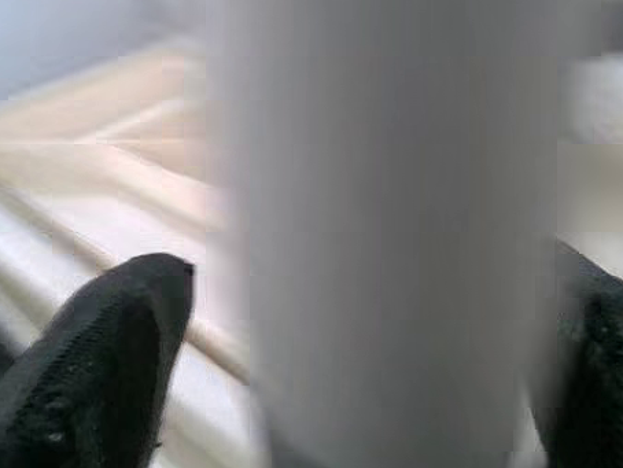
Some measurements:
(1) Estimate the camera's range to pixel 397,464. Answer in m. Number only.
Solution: 0.069
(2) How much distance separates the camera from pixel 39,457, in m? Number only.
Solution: 0.058
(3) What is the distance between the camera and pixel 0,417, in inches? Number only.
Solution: 2.3
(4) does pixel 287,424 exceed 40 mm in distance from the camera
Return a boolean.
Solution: True
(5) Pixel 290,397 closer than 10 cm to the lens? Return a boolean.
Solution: True
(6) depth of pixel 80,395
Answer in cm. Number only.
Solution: 6.3
